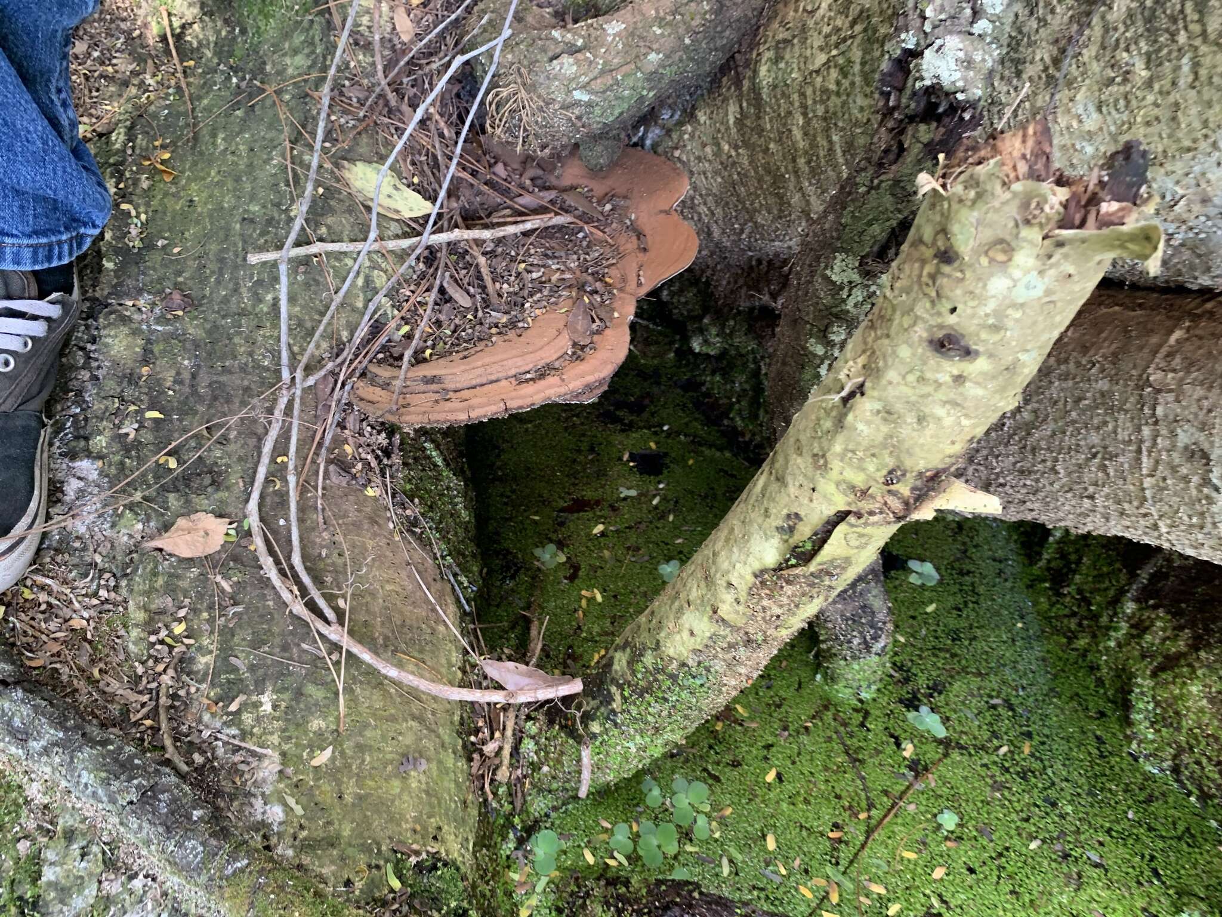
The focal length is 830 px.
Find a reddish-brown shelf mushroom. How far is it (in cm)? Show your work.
Position in the image: (552, 333)
Opposite edges: (406, 425), (687, 186)
Size in pixels = sqrt((687 - 406)^2 + (425 - 186)^2) = 369 px
Actual size ≈ 24.4 cm
Distance = focal length * actual size / size in pixels = 830 * 24.4 / 369 = 54.9 cm
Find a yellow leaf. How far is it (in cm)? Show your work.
Position in the image: (390, 191)
Opposite edges: (340, 164), (426, 215)
Size in pixels = sqrt((426 - 340)^2 + (215 - 164)^2) = 100 px
Actual size ≈ 6.9 cm
Distance = focal length * actual size / size in pixels = 830 * 6.9 / 100 = 57.3 cm
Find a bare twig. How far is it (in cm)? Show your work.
Position in the image: (417, 239)
Opposite edges: (246, 258), (576, 221)
Size in pixels = sqrt((576 - 246)^2 + (258 - 221)^2) = 332 px
Actual size ≈ 22.7 cm
Distance = focal length * actual size / size in pixels = 830 * 22.7 / 332 = 56.8 cm
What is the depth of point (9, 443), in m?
0.491
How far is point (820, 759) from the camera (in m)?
0.592
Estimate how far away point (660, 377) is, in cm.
83.4
